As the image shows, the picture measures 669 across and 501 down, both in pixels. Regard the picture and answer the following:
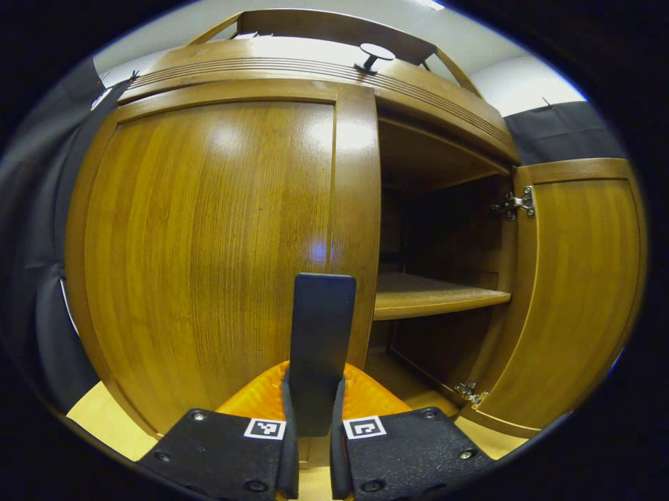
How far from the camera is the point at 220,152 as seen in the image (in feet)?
0.443

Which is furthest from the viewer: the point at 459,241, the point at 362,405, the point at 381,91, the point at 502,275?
the point at 459,241

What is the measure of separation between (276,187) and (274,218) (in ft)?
0.081

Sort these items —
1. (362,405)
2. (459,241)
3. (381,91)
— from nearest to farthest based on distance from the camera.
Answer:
(362,405) < (381,91) < (459,241)

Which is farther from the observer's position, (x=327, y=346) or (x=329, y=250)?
(x=329, y=250)

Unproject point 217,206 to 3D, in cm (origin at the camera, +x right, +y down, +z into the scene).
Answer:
(-8.1, -3.6, 13.8)

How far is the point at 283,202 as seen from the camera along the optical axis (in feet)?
0.480

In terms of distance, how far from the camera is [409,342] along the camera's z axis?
0.496m

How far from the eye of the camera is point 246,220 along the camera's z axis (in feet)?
0.467

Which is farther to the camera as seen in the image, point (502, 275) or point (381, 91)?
point (502, 275)

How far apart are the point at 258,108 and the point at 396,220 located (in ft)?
1.532

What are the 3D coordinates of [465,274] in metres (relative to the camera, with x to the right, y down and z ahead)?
(0.231, 0.046, 0.340)

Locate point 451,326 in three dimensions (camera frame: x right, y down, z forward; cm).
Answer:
(22.8, 16.3, 36.4)

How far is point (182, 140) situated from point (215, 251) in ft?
0.358

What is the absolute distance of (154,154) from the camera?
12.1 centimetres

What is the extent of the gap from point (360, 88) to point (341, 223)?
5.77 inches

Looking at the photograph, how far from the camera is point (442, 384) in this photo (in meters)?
0.332

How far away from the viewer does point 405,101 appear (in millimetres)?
171

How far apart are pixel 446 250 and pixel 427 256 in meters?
0.062

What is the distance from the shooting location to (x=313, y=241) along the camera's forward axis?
5.91 inches

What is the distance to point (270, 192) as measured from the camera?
144 millimetres

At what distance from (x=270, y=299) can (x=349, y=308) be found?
0.221 feet

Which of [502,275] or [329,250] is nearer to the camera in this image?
[329,250]
